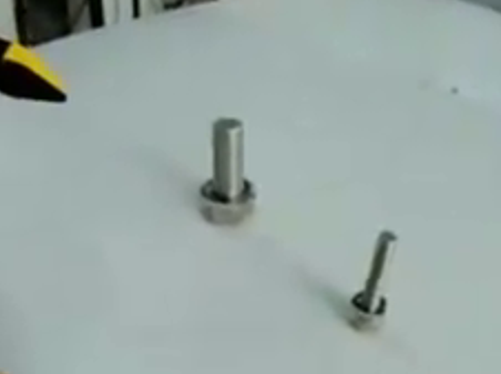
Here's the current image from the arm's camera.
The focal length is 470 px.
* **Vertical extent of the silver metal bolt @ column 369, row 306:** 5.7 cm.
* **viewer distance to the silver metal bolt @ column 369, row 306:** 23.1 cm.
